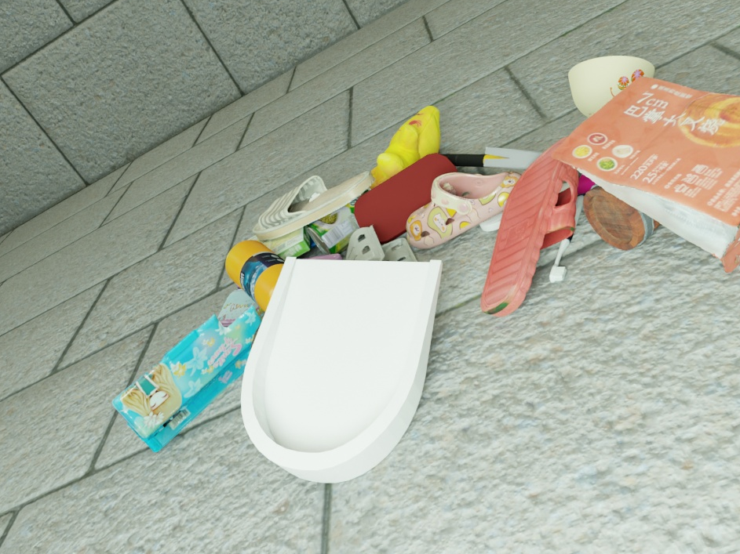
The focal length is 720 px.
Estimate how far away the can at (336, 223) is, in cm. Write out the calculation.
Edges: (306, 229), (357, 199)
Physical size parallel to the image plane ≈ 9.8 cm
Size in the image = sqrt((357 - 306)^2 + (229 - 199)^2) = 59 px
Depth = focal length * physical size / size in the image = 720 * 9.8 / 59 = 119.6 cm
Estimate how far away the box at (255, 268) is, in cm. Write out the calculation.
Edges: (224, 327), (327, 254)
Physical size parallel to the image plane ≈ 20.3 cm
Size in the image = sqrt((327 - 224)^2 + (327 - 254)^2) = 126 px
Depth = focal length * physical size / size in the image = 720 * 20.3 / 126 = 116.0 cm
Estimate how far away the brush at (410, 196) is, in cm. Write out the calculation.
Edges: (360, 227), (452, 163)
Physical size parallel to the image plane ≈ 17.5 cm
Size in the image = sqrt((452 - 360)^2 + (227 - 163)^2) = 112 px
Depth = focal length * physical size / size in the image = 720 * 17.5 / 112 = 112.5 cm
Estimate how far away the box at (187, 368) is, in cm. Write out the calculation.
Edges: (131, 429), (260, 316)
Physical size parallel to the image plane ≈ 23.8 cm
Size in the image = sqrt((260 - 131)^2 + (429 - 316)^2) = 171 px
Depth = focal length * physical size / size in the image = 720 * 23.8 / 171 = 100.2 cm
